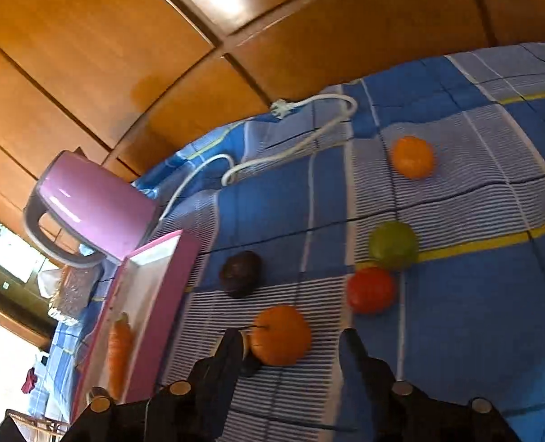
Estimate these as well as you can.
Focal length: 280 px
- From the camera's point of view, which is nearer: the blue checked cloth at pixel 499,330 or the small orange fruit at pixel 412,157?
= blue checked cloth
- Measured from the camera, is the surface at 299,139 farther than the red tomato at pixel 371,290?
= yes
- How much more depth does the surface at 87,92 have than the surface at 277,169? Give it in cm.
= 13.6
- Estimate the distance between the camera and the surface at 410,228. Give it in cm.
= 15.2
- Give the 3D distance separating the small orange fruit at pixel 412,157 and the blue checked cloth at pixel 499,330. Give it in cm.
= 13.6
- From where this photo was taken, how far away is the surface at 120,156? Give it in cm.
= 58.2
